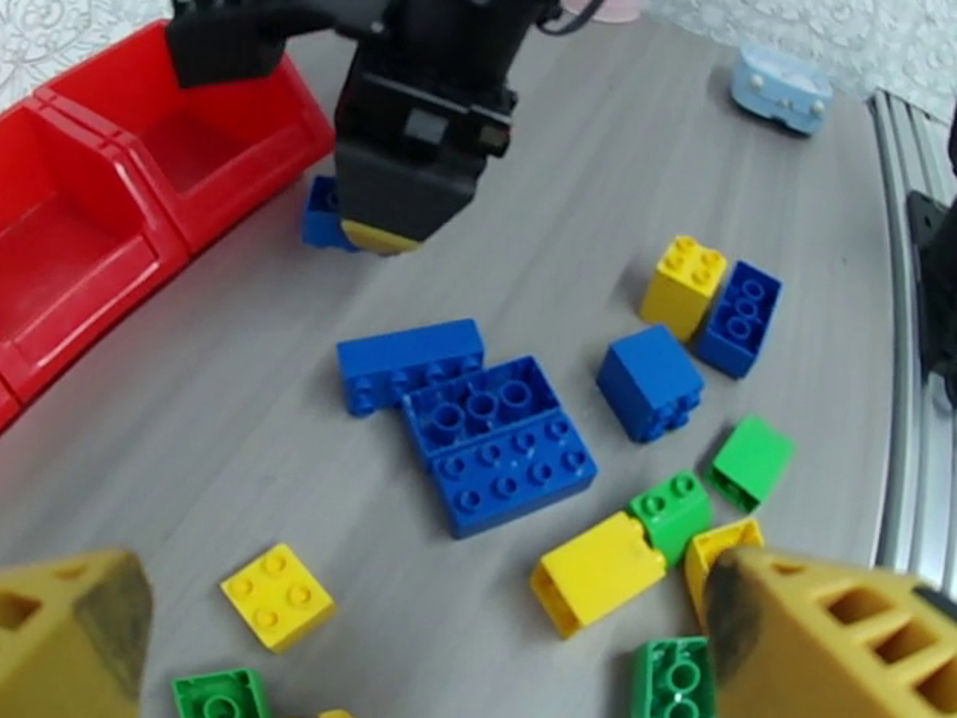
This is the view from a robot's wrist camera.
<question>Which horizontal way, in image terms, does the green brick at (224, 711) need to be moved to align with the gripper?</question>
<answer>Right.</answer>
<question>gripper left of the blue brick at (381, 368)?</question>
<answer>No.</answer>
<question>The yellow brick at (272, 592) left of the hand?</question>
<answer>Yes.</answer>
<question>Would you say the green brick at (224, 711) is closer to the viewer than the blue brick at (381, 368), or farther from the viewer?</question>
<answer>Closer.</answer>
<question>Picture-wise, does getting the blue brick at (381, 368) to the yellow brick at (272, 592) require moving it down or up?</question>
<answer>Down.</answer>
